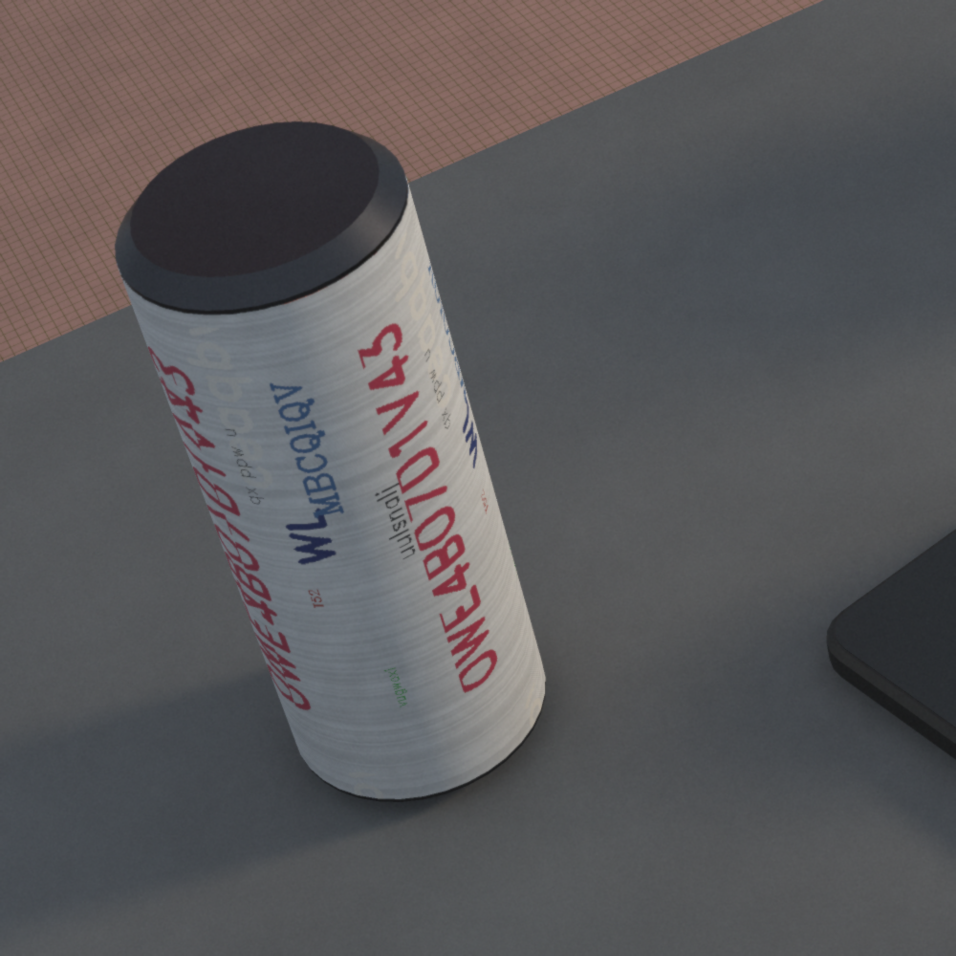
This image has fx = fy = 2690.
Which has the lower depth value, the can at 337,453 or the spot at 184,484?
can at 337,453
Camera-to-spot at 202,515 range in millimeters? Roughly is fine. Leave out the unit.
619
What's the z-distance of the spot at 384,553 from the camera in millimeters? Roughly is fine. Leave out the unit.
491
